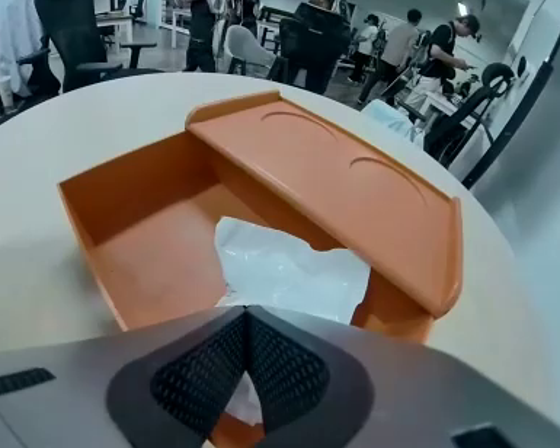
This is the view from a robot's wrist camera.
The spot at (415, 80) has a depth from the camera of 1.810 m.
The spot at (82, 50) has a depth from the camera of 0.720 m.
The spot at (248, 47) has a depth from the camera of 1.262 m.
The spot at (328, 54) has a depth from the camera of 1.385 m.
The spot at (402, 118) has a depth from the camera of 1.013 m.
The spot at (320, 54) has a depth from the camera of 1.382 m.
